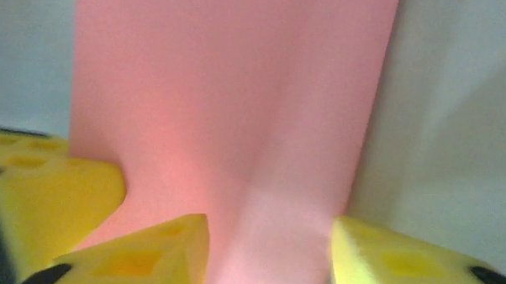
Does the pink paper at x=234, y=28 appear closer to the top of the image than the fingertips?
Yes
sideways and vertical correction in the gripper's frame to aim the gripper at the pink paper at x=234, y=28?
Left 10 millimetres, up 51 millimetres
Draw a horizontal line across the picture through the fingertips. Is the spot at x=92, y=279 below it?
Yes
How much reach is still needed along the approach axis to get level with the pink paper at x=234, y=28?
27 millimetres
